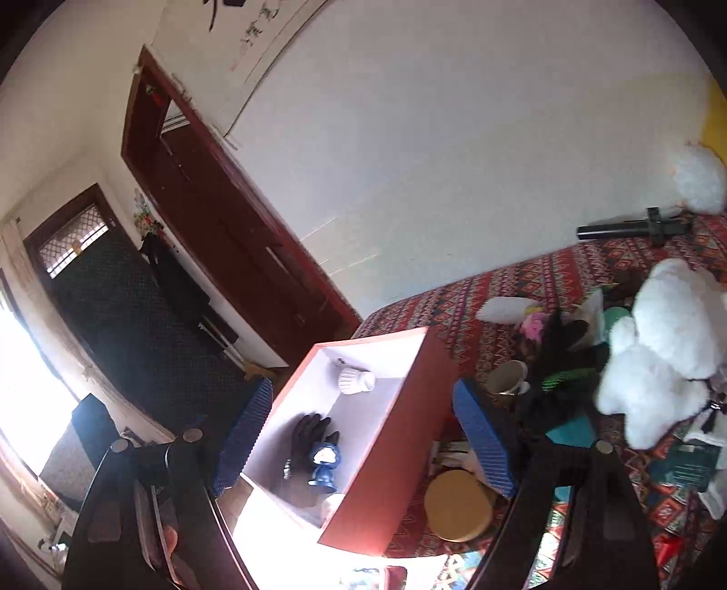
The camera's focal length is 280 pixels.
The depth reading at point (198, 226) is 1.50 m.
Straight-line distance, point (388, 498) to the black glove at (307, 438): 0.26 m.
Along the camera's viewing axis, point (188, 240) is 1.45 m out.
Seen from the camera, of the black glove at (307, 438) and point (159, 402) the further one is point (159, 402).
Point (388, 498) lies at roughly 0.27 m from the camera.
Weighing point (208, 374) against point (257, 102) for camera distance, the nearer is point (257, 102).
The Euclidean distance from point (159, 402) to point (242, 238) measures 1.48 m.
